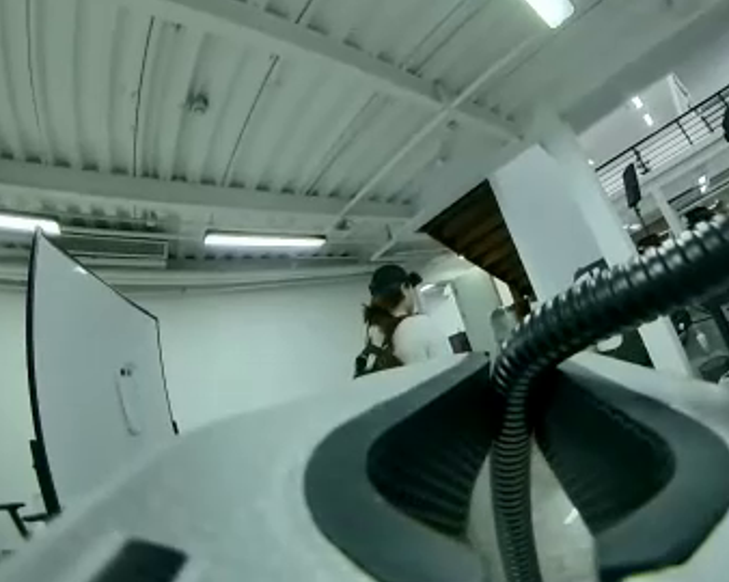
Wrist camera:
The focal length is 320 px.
what is distance of the spot at <566, 29> to the camera
I need it in m. Round it. About 1.5 meters
The spot at <499, 246> and the spot at <277, 33>: which of them is farther from the lens? The spot at <499, 246>
Out of the spot at <367, 201> and the spot at <533, 128>, which is closer in? The spot at <533, 128>
How far away does the spot at <378, 128> sit from the point where this was shot (m)? Round it. About 2.5 meters
Report the depth value at the spot at <510, 313>. I need it in m. Round it. About 4.1 meters
